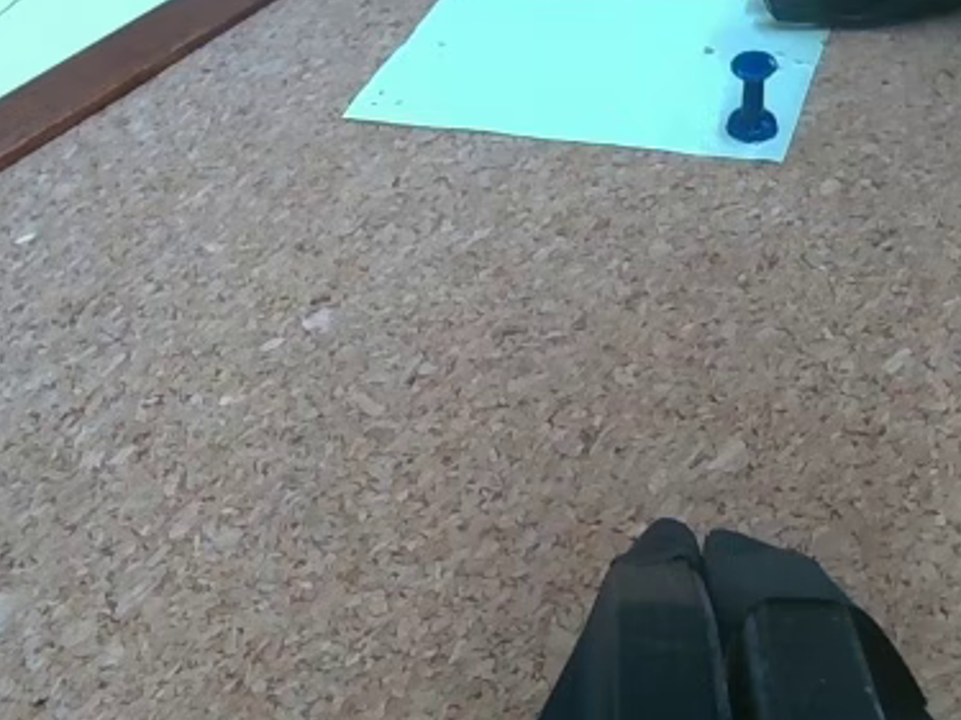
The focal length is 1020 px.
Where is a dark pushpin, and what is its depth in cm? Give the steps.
Position in the image: (754, 121)
Endpoints: (752, 52), (752, 142)
Apparent span = 142 - 52 = 90 px
Actual span ≈ 1.3 cm
Depth = focal length · actual span / apparent span = 1020 · 1.3 / 90 = 14.7 cm
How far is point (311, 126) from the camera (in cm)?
17.1
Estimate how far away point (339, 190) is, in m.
0.158
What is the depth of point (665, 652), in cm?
7.3
